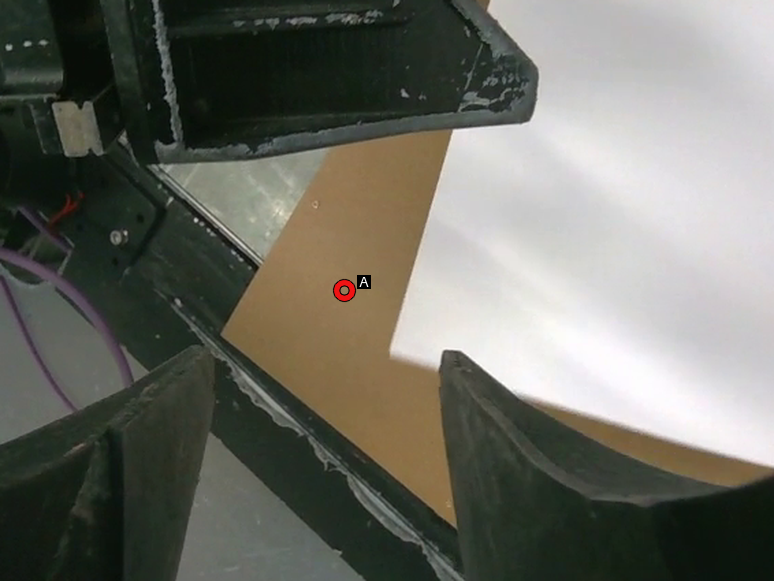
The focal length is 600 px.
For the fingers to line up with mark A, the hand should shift 0.3 cm right.
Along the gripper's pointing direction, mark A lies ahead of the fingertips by 16.0 cm.
